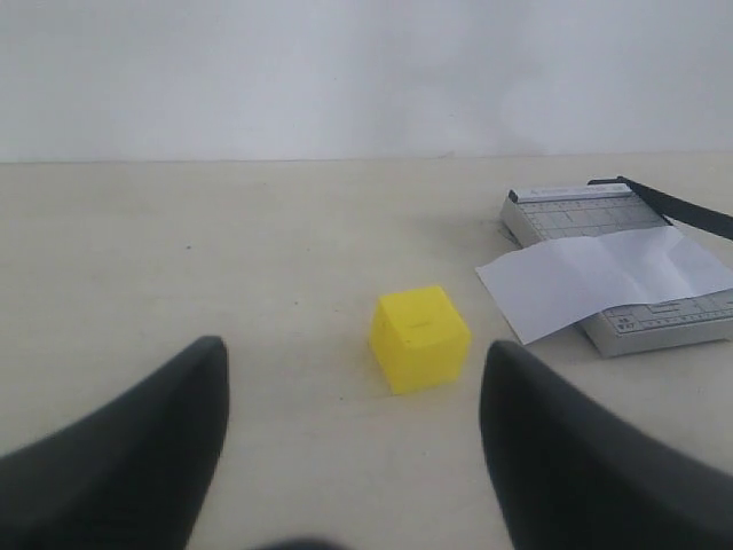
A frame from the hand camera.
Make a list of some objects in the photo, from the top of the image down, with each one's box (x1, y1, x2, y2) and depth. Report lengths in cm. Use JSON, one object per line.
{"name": "gray paper cutter", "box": [501, 183, 733, 356], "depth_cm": 63.9}
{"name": "white paper sheet", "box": [476, 226, 733, 344], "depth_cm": 56.2}
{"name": "yellow cube", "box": [370, 286, 471, 394], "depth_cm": 44.0}

